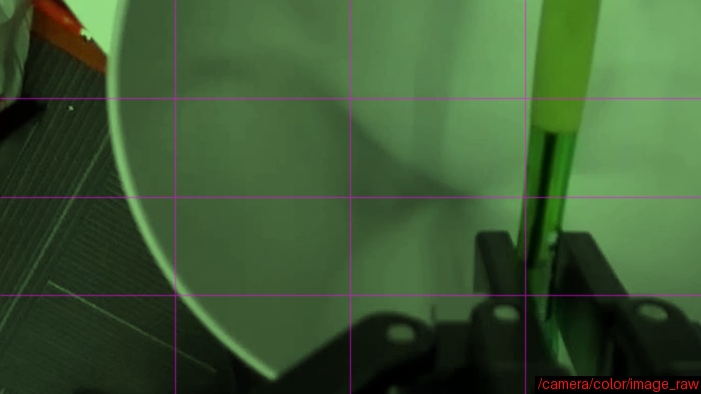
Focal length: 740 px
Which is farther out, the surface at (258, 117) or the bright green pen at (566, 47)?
the surface at (258, 117)
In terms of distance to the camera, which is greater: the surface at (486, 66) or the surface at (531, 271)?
the surface at (486, 66)
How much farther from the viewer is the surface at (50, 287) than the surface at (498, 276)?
97.5cm
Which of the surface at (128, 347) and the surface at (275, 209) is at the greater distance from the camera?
the surface at (128, 347)
